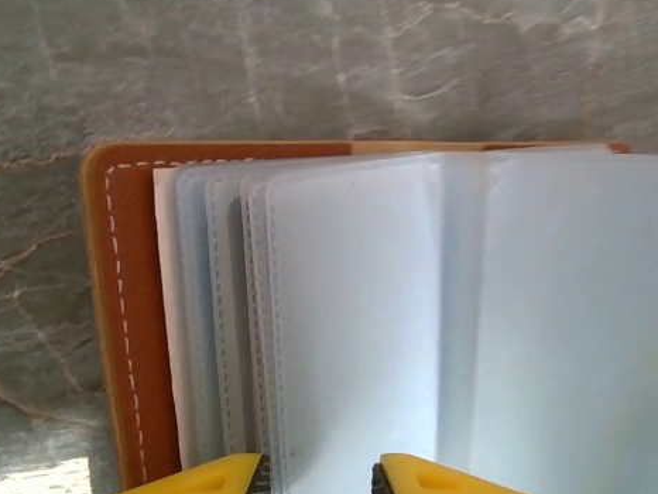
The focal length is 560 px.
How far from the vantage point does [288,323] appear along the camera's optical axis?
3.86 inches

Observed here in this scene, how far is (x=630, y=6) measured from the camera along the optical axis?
170 mm

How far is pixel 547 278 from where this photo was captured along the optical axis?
0.114 metres

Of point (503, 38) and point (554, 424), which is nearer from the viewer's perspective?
point (554, 424)

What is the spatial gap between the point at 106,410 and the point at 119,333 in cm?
2.1

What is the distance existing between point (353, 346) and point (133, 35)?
72mm

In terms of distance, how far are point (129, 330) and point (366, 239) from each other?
47mm

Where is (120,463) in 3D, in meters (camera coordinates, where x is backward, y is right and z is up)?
(-0.106, -0.041, -0.043)

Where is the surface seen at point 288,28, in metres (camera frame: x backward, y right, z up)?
(-0.117, -0.008, 0.045)

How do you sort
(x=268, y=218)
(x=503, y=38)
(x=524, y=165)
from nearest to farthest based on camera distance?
(x=268, y=218) → (x=524, y=165) → (x=503, y=38)

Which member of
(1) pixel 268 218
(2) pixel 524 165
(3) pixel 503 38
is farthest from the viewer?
(3) pixel 503 38

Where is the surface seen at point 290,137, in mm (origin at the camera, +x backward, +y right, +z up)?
(-121, -8, 23)

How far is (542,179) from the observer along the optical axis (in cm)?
11.3

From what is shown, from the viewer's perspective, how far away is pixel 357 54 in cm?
12.6

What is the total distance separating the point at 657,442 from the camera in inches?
4.33

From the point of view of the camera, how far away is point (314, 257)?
0.100 m

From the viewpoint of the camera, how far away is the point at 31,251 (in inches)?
3.87

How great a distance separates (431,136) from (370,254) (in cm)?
4.5

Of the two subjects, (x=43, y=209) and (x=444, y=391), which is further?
(x=444, y=391)

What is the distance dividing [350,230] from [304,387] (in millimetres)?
31

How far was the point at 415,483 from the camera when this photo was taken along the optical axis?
0.076m

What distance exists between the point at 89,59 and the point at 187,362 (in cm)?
5.7

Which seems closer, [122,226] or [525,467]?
[122,226]
